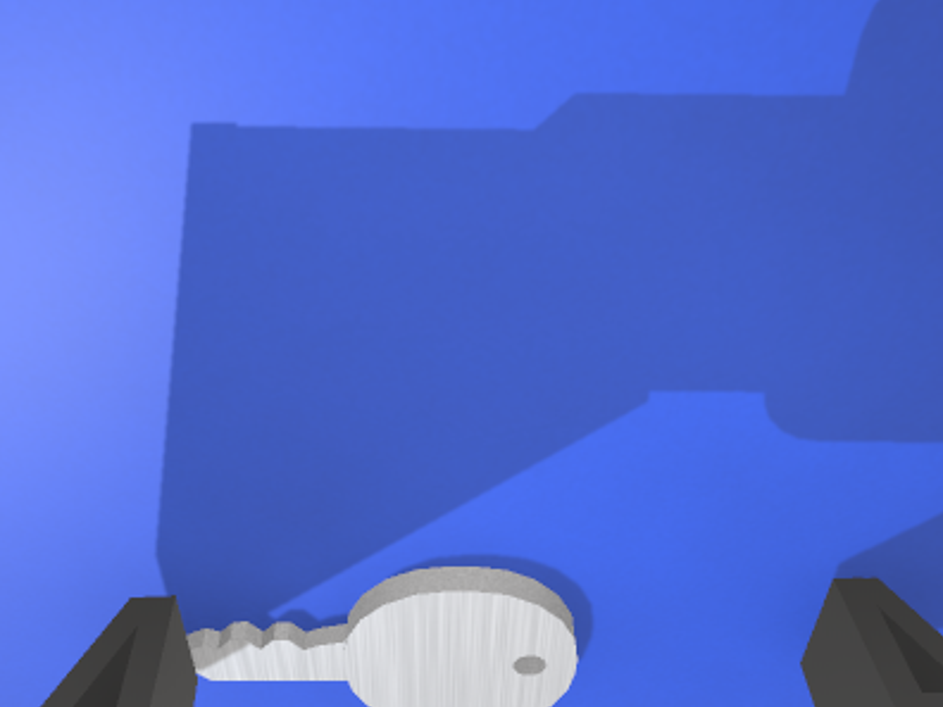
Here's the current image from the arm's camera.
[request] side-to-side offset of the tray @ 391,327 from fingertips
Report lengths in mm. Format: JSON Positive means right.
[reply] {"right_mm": -12}
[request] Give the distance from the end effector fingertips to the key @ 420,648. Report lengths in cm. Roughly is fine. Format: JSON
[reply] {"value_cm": 1}
